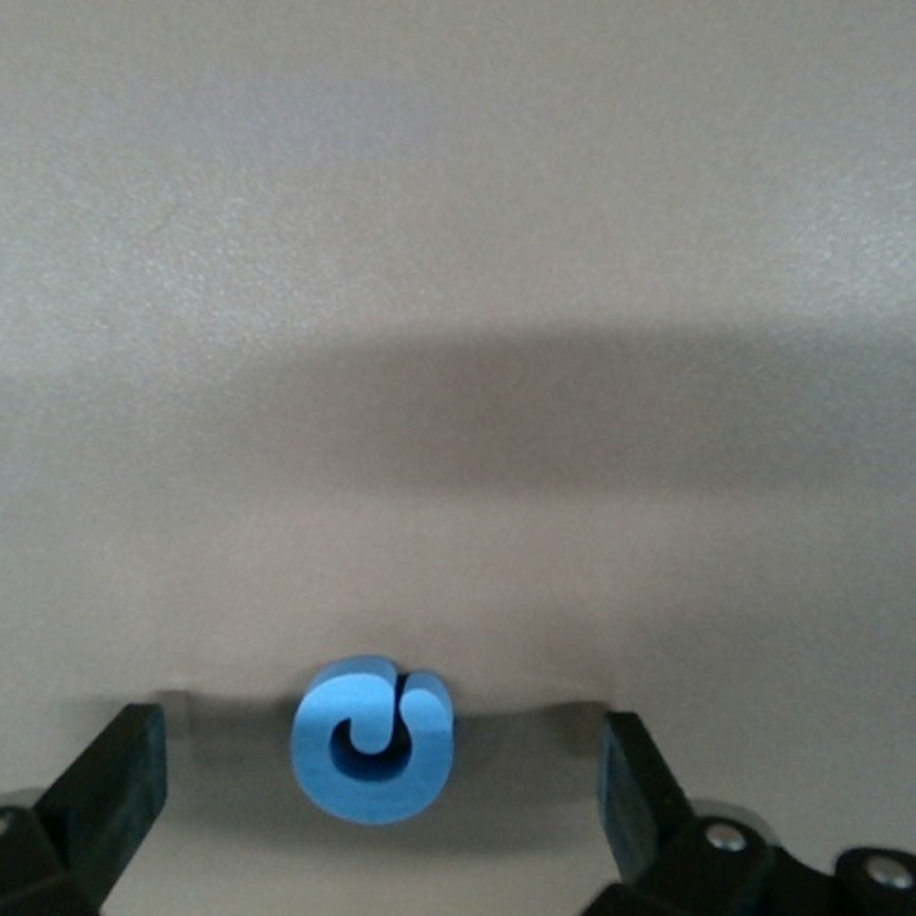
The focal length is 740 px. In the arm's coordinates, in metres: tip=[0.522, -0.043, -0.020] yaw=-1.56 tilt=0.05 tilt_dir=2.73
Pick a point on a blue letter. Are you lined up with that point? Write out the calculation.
Blue letter: pixel (371, 739)
Going straight down, the gripper lands at: (383, 745)
Error right in the picture ≈ -0.001 m
Error up in the picture ≈ 0.012 m
Picture right, in the arm's axes = (cos(yaw), sin(yaw)) = (cos(-1.56), sin(-1.56)) = (0.011, -1.000)
Picture up, in the arm's axes = (-sin(yaw), cos(yaw)) = (1.000, 0.011)
Move = error right * picture right + error up * picture up = -0.001 * (0.011, -1.000) + 0.012 * (1.000, 0.011) = (0.012, 0.001) m
Goal = tip + move = (0.522, -0.043) + (0.012, 0.001) = (0.534, -0.042) m
Length of the move = sqrt(0.012^2 + 0.001^2) = 0.012 m
Lined up (within 0.02 m)? 0.012 < 0.02, so yes
